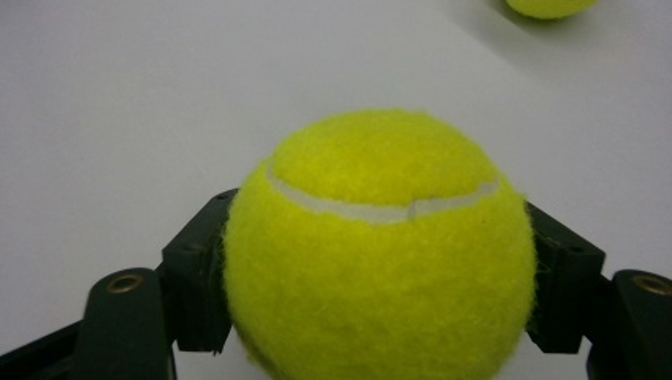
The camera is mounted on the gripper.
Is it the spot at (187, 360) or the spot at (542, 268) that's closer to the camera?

spot at (542, 268)

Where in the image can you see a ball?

(381, 254)

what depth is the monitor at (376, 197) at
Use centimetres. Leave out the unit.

No monitor visible

